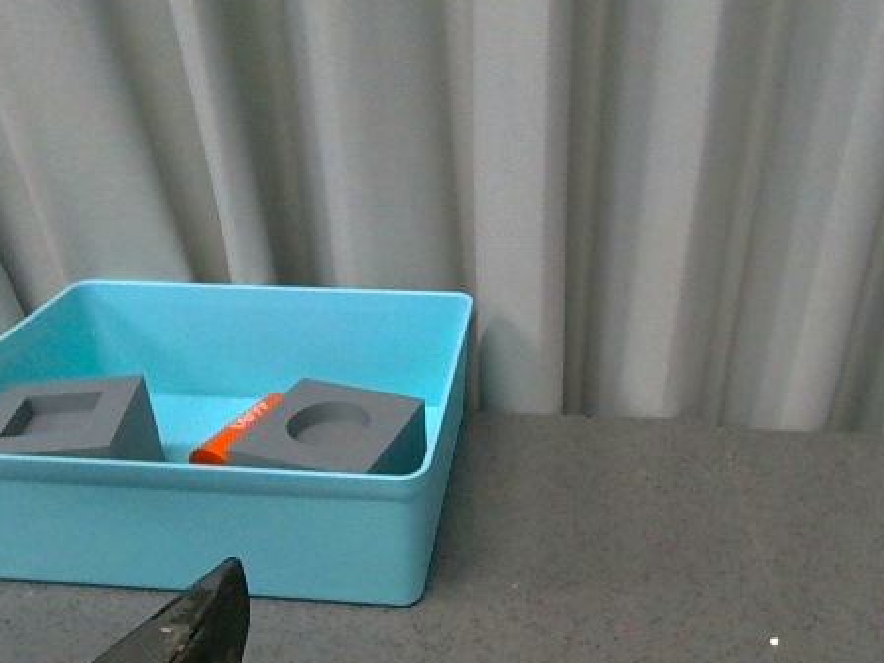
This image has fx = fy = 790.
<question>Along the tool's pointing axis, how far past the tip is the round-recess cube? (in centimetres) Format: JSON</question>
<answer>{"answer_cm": 34.2}</answer>
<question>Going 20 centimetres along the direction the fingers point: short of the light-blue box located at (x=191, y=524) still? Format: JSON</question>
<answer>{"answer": true}</answer>
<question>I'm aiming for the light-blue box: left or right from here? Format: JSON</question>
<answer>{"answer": "left"}</answer>
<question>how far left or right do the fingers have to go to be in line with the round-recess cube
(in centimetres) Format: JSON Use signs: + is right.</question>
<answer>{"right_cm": -10.9}</answer>
